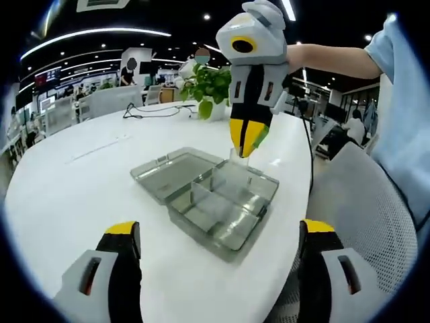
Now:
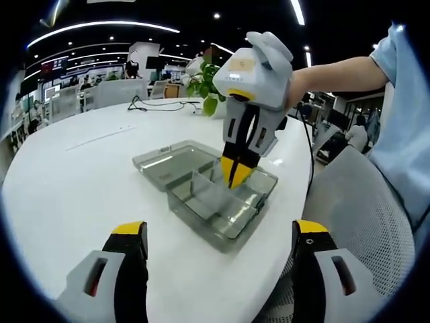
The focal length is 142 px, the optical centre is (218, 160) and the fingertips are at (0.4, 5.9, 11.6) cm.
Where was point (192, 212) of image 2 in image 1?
[192, 224]
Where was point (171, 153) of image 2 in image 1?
[169, 162]
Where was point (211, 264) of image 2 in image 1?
[215, 274]
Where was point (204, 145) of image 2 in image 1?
[202, 152]
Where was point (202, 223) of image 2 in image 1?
[203, 235]
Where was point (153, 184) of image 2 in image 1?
[152, 197]
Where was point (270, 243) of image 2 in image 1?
[274, 250]
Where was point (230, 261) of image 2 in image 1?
[234, 270]
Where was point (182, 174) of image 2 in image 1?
[181, 186]
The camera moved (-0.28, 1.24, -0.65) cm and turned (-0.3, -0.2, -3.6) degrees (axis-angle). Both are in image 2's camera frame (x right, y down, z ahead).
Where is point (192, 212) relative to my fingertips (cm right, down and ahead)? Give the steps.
Match in image 1: (192, 224)
Lens distortion: too large to triangulate
Depth: about 15.4 cm
Right of the camera: about -3.0 cm
Down from the camera: about 5.9 cm
From the fingertips = (right, down, depth) - fingertips = (-3.0, 5.9, 15.4) - (0.4, 5.9, 11.6) = (-3.4, 0.0, 3.8) cm
Between the fingers? no
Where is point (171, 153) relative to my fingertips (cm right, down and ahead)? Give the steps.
Match in image 1: (169, 162)
Lens distortion: small
Corrected for the turn = (169, 162) rotated by (0.3, 0.2, 3.6) degrees = (170, 158)
Disparity in y = 158 - 153 = 5 px, too small to triangulate
Depth: about 29.9 cm
Right of the camera: about -10.3 cm
Down from the camera: about -1.7 cm
From the fingertips = (right, down, depth) - fingertips = (-10.3, -1.7, 29.9) - (0.4, 5.9, 11.6) = (-10.7, -7.6, 18.3) cm
Between the fingers? no
